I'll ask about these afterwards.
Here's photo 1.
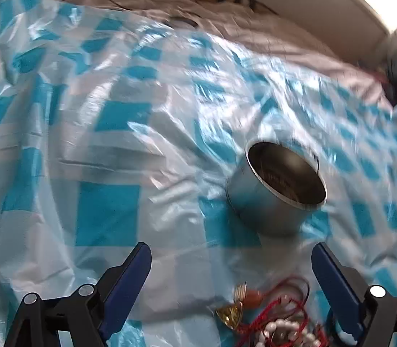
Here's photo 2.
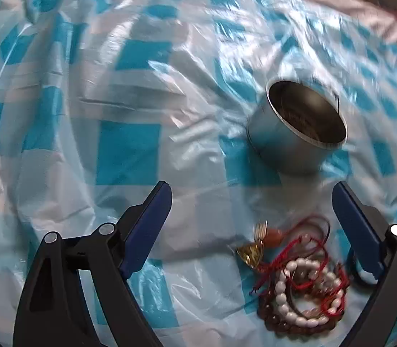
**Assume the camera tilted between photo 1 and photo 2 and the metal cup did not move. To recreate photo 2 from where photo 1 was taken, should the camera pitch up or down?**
down

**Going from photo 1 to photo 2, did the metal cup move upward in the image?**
yes

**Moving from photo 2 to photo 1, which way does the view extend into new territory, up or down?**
up

